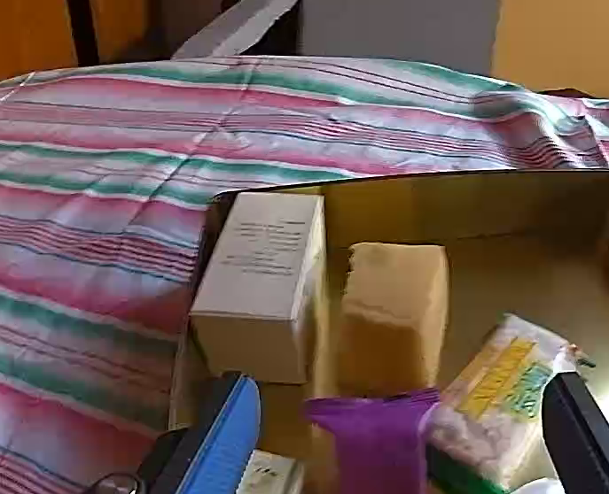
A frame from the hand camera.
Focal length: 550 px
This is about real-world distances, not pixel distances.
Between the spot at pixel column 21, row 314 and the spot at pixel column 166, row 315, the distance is 0.108 metres.
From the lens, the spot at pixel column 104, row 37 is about 1.102 metres away.
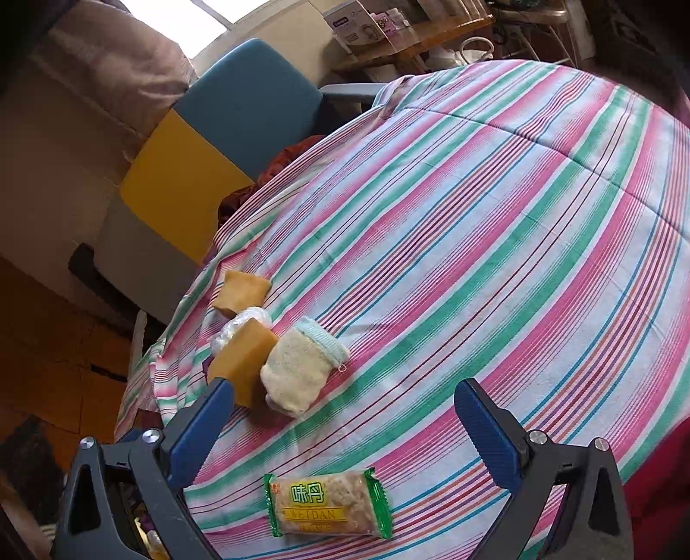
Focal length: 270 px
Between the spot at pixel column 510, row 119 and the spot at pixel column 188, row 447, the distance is 0.390 metres.
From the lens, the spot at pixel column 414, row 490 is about 0.137 metres away.
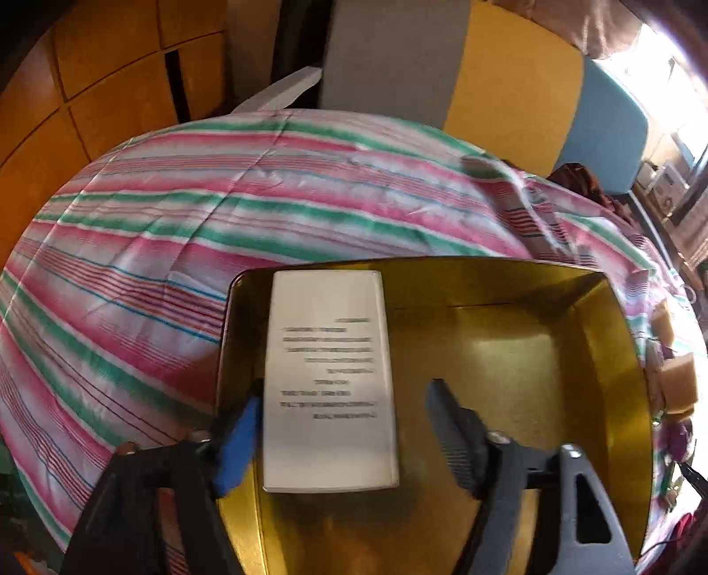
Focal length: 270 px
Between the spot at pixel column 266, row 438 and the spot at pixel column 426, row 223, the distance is 0.204 metres.
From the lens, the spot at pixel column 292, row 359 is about 0.106 metres away.
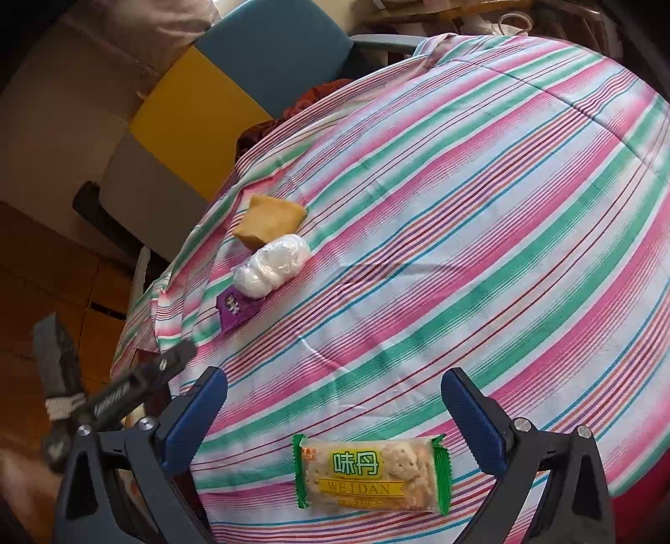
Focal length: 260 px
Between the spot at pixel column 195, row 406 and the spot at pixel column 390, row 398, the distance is 0.122 metres.
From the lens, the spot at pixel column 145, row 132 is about 0.576 metres away.
